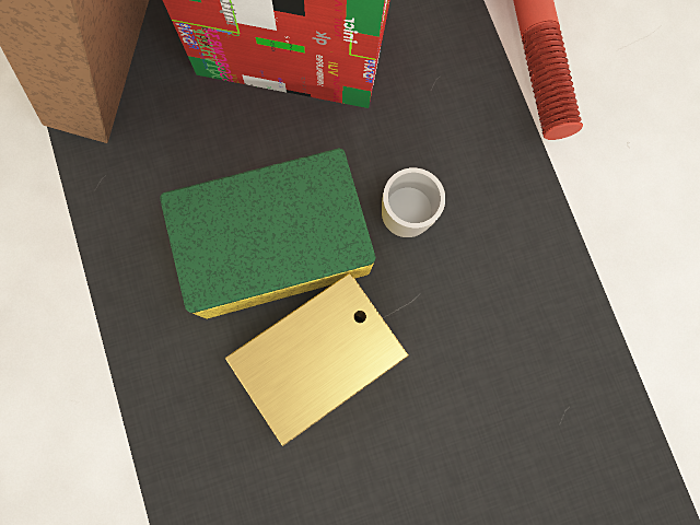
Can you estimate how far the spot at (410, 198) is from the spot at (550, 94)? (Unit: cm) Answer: 9
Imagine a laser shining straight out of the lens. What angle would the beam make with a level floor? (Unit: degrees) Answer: 79
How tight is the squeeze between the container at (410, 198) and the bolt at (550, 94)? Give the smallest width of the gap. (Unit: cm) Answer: 6
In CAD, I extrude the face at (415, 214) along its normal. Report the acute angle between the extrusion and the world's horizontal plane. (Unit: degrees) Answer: 90
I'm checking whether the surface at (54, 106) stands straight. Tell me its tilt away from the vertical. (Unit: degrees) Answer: 0
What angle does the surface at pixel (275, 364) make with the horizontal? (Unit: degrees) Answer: 0
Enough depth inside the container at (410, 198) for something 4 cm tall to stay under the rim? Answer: No.
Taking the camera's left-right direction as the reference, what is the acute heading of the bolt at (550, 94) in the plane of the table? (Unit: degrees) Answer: 82
